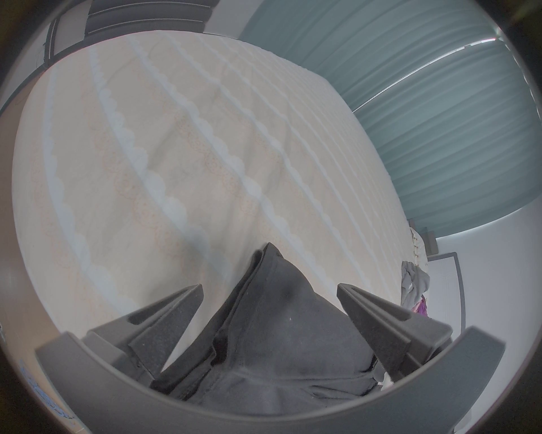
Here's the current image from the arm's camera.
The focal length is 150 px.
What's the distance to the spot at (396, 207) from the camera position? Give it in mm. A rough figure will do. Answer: 730 mm
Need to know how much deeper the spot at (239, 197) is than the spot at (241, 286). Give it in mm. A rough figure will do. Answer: 22 mm
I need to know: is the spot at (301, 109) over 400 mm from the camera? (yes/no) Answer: No
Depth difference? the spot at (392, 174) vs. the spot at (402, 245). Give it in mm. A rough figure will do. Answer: 576 mm
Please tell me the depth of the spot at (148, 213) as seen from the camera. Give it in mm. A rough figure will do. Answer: 92 mm
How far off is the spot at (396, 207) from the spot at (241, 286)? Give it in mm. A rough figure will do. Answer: 1014 mm
